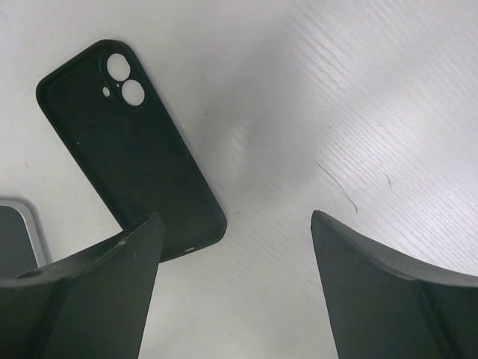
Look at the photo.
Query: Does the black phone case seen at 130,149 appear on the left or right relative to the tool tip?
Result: left
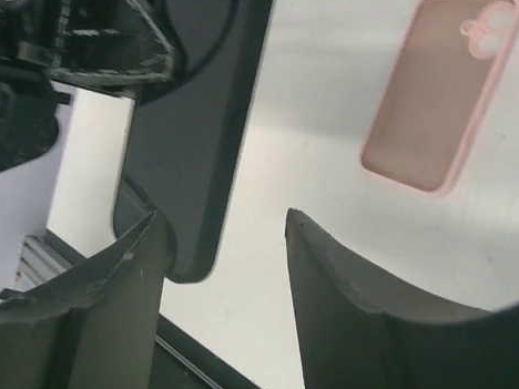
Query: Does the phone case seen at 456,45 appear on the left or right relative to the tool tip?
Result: right
